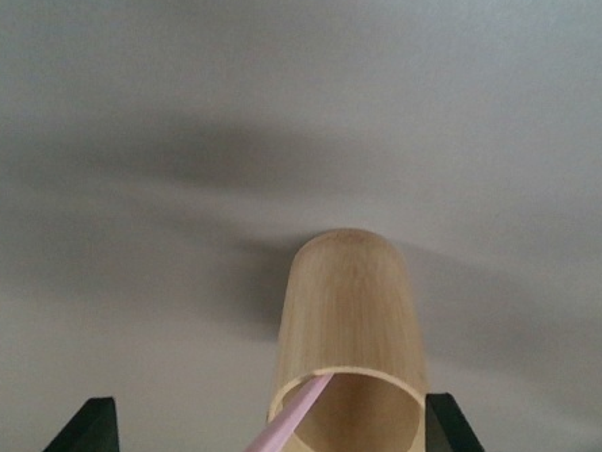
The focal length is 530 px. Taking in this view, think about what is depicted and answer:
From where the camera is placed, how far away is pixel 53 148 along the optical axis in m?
0.321

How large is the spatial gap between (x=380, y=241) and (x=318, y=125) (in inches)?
3.39

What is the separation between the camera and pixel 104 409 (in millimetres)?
144

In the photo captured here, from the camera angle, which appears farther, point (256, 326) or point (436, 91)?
point (256, 326)

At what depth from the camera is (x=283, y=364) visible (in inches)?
10.04

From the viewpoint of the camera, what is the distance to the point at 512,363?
0.376 meters

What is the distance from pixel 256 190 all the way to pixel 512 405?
10.05 inches

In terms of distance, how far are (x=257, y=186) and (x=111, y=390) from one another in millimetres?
223

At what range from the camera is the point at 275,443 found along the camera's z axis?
169 mm

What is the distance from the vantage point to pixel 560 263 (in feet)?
1.090

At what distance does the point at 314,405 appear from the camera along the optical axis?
1.017ft

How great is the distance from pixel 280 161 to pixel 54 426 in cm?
31.8

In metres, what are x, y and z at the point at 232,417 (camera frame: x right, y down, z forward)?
(-0.056, 0.154, 0.426)

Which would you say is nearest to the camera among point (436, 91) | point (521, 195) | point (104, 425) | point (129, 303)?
point (104, 425)

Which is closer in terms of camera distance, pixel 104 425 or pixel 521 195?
pixel 104 425

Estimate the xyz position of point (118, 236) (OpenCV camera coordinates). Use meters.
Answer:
(-0.121, 0.007, 0.349)

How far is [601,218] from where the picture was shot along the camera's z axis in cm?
31.5

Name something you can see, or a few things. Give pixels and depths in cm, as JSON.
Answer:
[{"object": "pale-pink chopstick", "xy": [279, 437], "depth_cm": 17.2}, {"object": "brown cylindrical holder", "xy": [348, 352], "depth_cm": 23.6}]
